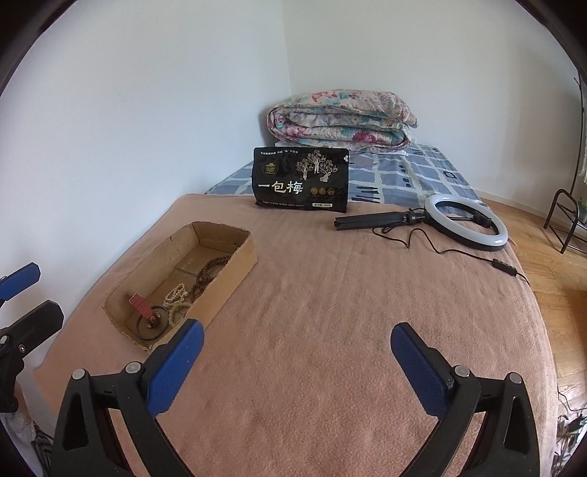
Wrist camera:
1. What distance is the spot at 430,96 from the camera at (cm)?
100.0 cm.
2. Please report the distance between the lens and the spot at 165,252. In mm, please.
398 mm.
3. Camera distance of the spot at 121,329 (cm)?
24.6 cm.
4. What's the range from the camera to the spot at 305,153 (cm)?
49.1 cm.
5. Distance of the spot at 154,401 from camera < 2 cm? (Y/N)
N.
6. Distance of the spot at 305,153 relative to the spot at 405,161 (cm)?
64.5 cm.
